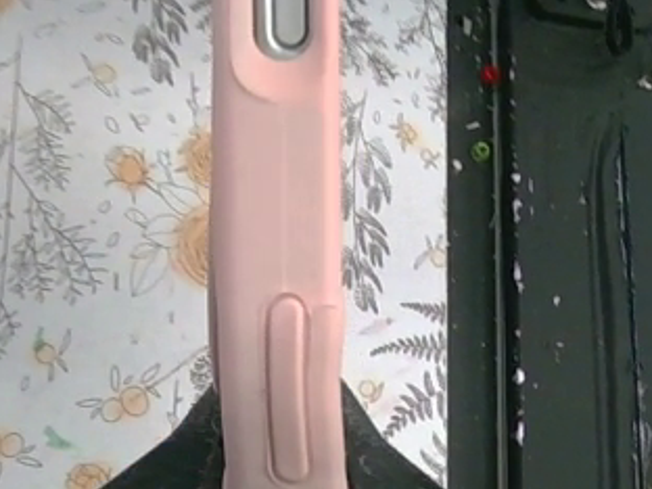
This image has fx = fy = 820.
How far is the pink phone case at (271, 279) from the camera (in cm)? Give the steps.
True span ≈ 1.2 cm
Edge pixels: (209, 280), (341, 279)
Span in pixels = √((341 − 209)² + (280 − 279)²) = 132 px
Distance from the camera = focal length × true span ÷ span in pixels = 820 × 1.2 ÷ 132 = 7.5 cm
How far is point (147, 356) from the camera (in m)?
0.348
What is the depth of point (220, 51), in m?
0.076
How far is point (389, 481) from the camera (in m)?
0.093
